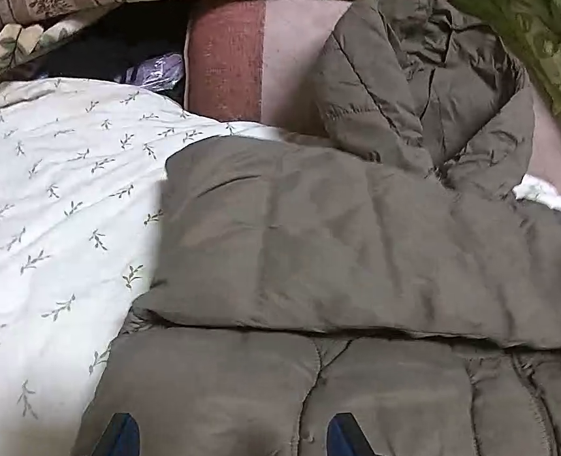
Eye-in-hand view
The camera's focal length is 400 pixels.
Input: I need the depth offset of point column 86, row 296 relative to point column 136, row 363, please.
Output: 63 millimetres
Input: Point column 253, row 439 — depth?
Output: 153 millimetres
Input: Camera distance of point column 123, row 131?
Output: 428 millimetres
